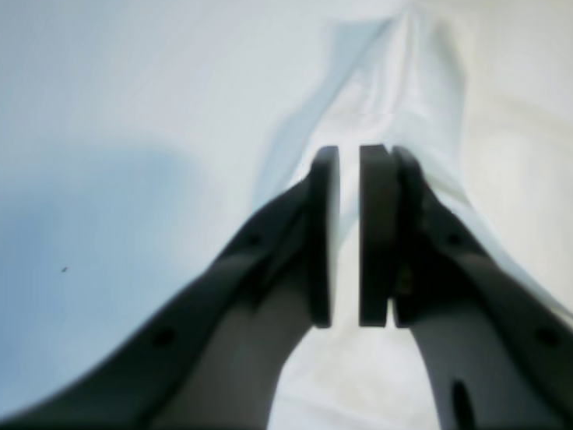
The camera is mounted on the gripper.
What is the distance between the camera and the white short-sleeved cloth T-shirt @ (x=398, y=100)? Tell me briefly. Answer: Estimated at 208 millimeters.
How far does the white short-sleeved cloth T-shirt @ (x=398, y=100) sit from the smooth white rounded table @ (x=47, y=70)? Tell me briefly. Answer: Roughly 198 millimeters in a straight line.
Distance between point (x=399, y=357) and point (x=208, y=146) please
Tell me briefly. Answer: I get 145 millimeters.
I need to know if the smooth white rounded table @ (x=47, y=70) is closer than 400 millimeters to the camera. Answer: Yes.
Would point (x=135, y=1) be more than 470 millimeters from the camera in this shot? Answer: No.
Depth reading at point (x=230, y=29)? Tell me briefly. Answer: Maybe 235 millimeters.
